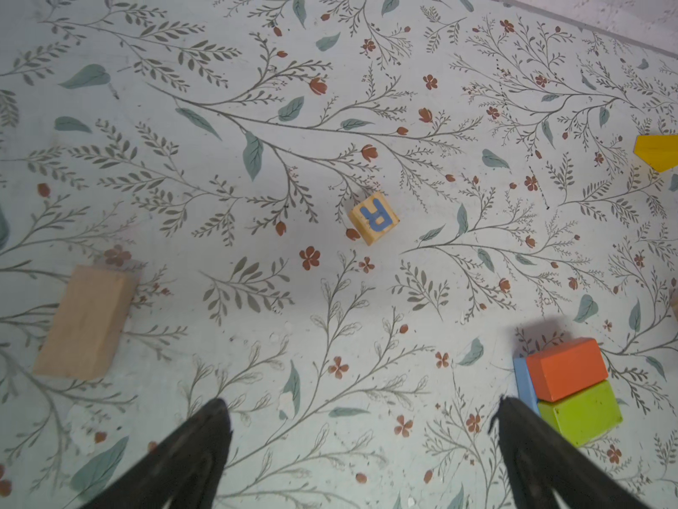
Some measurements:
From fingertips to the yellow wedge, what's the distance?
approximately 44.8 cm
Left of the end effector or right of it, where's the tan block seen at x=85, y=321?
left
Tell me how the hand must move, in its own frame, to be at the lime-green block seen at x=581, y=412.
16.3 cm to the right, then 10.8 cm down, then 7.7 cm forward
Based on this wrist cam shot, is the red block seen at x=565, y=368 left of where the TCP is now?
no
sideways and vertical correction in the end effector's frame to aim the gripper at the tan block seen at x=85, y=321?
16.5 cm to the left, then 2.3 cm down
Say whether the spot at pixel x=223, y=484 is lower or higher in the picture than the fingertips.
lower
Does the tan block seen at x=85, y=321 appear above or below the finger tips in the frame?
above
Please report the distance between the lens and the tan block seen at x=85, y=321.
approximately 17.0 cm
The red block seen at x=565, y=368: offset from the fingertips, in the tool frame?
15.5 cm to the right, then 8.5 cm down, then 9.5 cm forward
